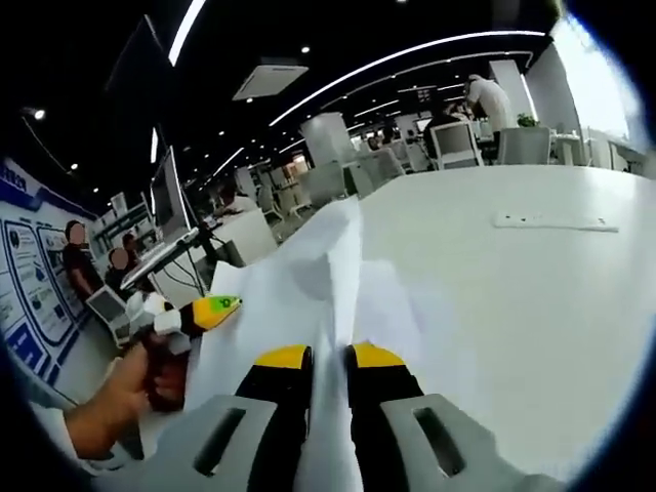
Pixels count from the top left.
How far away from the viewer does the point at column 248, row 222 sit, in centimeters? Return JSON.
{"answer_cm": 186.5}
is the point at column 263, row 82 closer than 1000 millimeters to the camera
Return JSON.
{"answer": false}
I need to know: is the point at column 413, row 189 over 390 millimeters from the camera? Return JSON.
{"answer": true}
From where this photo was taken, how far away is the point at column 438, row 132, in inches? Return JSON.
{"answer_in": 65.2}
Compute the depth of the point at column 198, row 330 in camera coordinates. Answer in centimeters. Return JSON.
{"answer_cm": 22.6}
